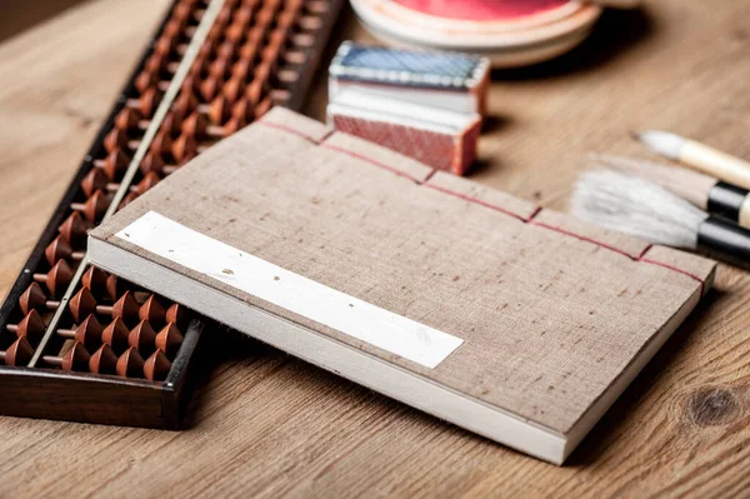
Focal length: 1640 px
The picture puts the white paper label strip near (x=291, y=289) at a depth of 22 inches.
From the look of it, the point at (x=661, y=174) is 26 inches from the camera.
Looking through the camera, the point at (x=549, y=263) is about 23 inches away.
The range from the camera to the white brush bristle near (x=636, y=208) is 25 inches.
